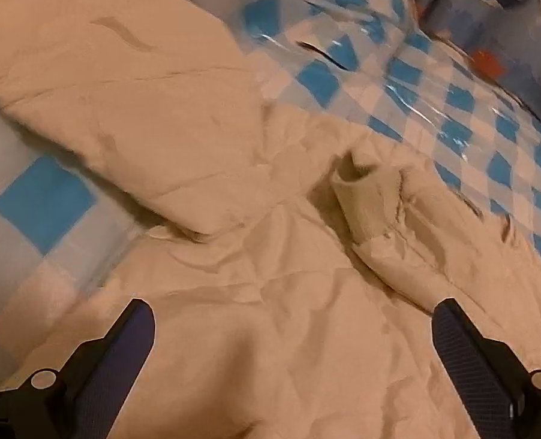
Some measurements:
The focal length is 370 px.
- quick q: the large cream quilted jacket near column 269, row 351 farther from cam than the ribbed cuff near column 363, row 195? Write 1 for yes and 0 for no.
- 0
